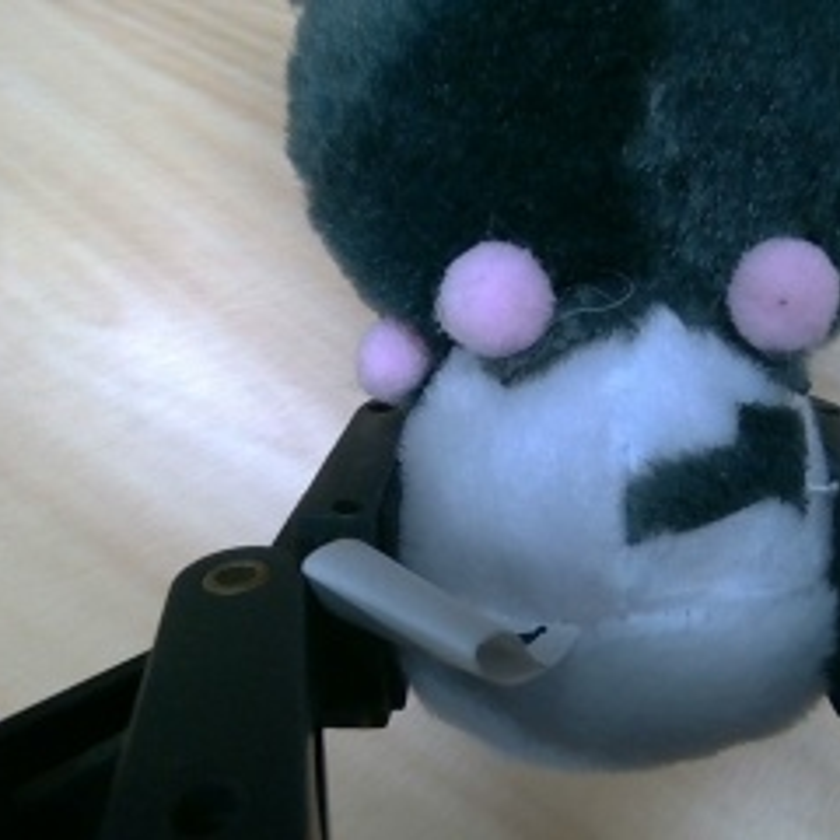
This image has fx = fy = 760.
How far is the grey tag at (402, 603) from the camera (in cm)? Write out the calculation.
Real size ≈ 2.6 cm
Edge pixels: (303, 564), (553, 663)
Apparent size = sqrt((553 - 303)^2 + (663 - 564)^2) = 269 px
Distance = focal length * real size / apparent size = 760 * 2.6 / 269 = 7.3 cm
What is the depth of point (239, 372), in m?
0.153
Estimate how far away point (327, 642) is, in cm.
7.5
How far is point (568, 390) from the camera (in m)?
0.075
